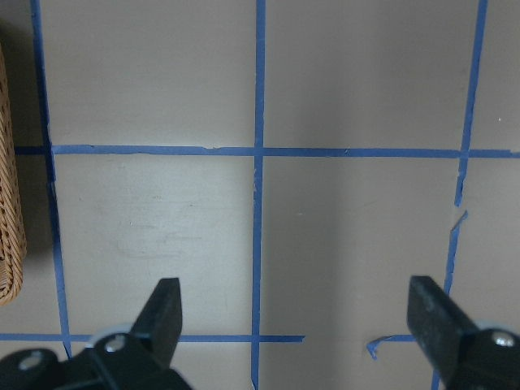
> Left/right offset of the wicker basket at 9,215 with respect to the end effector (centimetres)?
Left by 27.3 centimetres
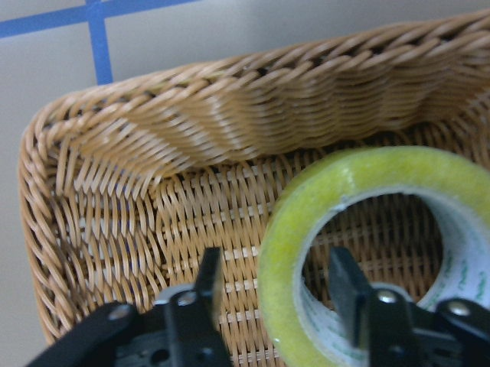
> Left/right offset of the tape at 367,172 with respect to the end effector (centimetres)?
Right by 3.5 centimetres
